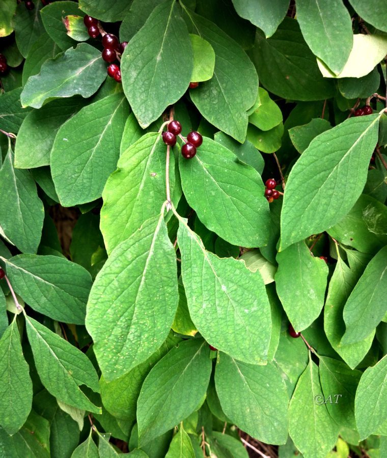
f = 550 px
**Would a ruler show the green leaf @ column 133, row 300 as wider than 0.02 metres?**
yes

**I'd like the real length of the green leaf @ column 133, row 300, please.**
0.068 metres

**Quick one: depth of the green leaf @ column 133, row 300?**
0.218 metres

